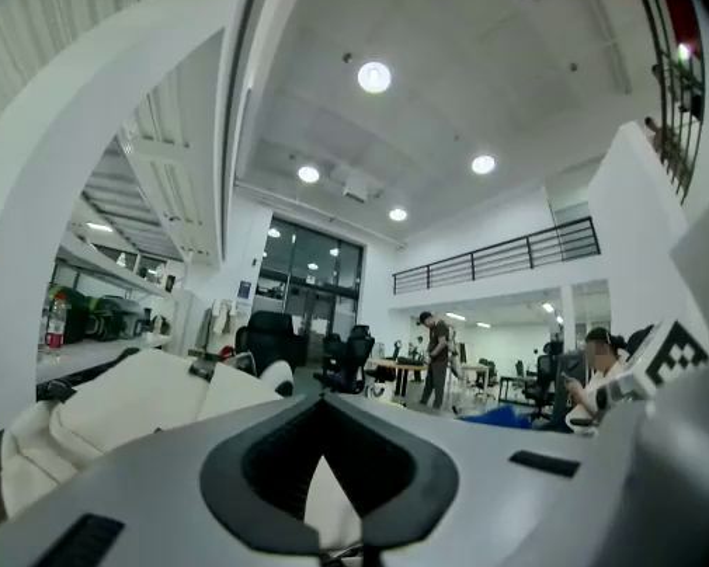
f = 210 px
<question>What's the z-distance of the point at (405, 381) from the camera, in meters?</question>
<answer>3.29 m</answer>
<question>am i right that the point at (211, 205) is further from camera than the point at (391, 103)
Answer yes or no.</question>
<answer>No</answer>
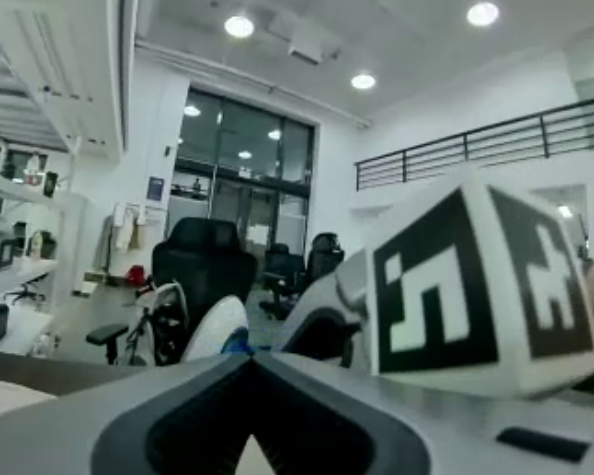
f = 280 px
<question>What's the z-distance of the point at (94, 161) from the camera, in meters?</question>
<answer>4.11 m</answer>
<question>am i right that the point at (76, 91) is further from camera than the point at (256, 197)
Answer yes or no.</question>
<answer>No</answer>
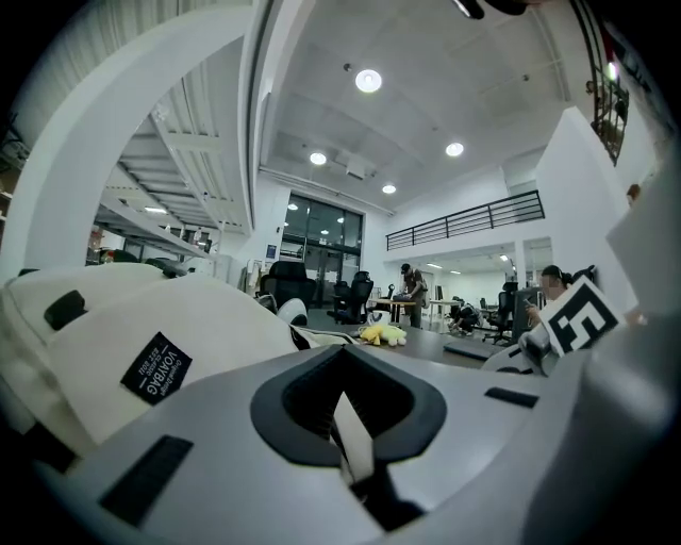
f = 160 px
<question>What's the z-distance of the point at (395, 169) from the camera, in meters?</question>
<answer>5.43 m</answer>
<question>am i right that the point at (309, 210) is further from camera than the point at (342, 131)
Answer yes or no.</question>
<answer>Yes</answer>
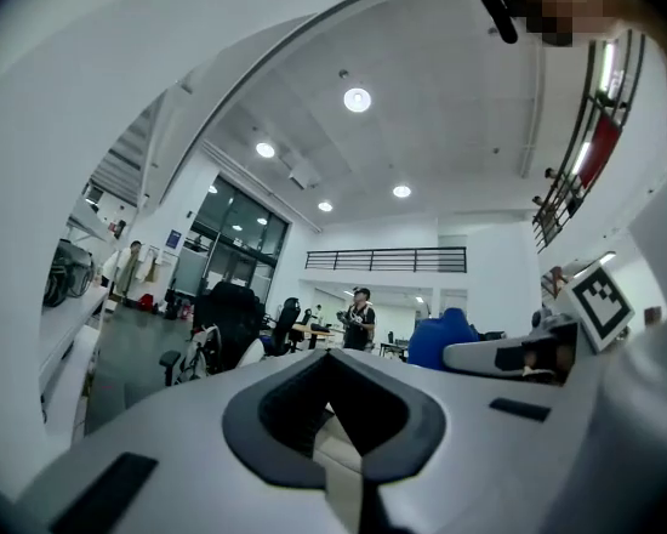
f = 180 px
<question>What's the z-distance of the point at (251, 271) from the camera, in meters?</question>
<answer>5.93 m</answer>
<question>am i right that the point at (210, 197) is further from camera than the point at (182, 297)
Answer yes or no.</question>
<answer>Yes</answer>
